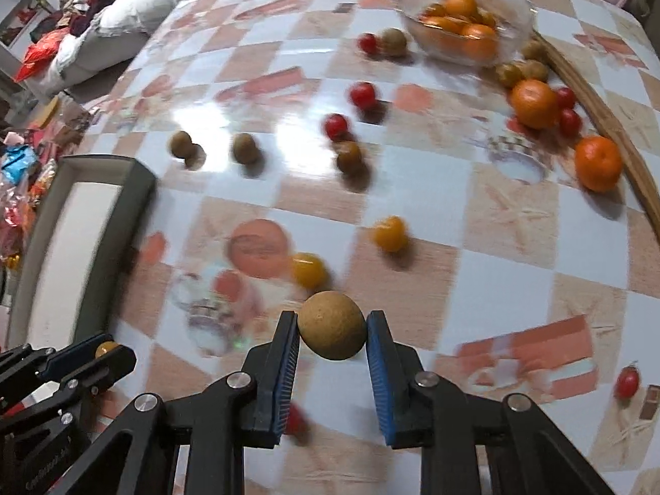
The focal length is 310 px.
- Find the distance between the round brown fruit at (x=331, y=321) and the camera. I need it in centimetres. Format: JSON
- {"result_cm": 10.9}
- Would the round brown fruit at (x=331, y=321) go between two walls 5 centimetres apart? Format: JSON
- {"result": true}
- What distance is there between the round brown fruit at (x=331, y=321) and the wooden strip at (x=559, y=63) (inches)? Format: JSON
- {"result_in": 11.5}
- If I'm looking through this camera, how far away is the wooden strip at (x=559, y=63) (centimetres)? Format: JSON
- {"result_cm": 18.8}
